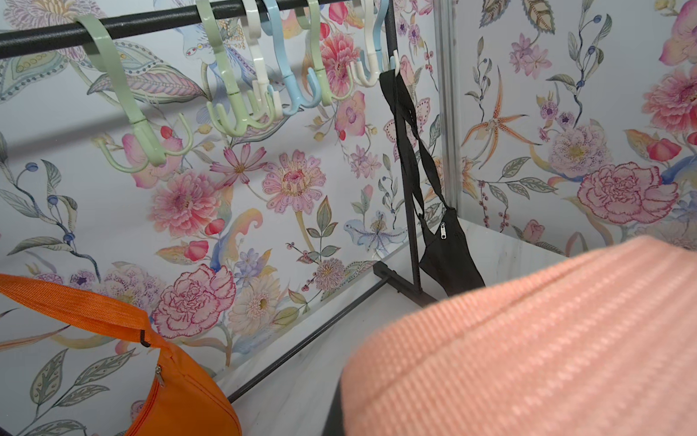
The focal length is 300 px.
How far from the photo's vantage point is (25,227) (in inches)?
17.61

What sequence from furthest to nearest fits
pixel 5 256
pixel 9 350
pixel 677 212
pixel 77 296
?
pixel 677 212
pixel 9 350
pixel 5 256
pixel 77 296

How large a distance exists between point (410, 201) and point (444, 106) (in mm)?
408

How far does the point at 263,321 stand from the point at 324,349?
16.6 cm

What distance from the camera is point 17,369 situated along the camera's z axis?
485 mm

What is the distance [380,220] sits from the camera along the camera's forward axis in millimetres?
852

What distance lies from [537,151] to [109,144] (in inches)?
33.69

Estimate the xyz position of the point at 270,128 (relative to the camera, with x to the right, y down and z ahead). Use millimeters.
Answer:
(-155, -168, 605)

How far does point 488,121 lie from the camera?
77.2cm

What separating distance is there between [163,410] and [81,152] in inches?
14.90

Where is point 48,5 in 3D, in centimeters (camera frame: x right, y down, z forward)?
(-39.1, -25.9, 40.2)

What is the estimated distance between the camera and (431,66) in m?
0.784

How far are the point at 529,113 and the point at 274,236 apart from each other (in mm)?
647

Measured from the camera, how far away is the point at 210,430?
0.458 m

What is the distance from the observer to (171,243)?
558 mm

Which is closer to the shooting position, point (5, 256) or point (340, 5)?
point (5, 256)

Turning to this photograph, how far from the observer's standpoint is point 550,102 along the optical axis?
0.636 metres

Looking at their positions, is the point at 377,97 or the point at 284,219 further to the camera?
the point at 377,97

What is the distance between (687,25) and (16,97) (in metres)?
0.974

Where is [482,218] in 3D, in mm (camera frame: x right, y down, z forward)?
(418, 1, 916)

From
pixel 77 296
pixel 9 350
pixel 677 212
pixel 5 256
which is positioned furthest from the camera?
pixel 677 212

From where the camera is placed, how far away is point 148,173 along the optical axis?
20.09 inches

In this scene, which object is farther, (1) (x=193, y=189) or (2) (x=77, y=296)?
(1) (x=193, y=189)
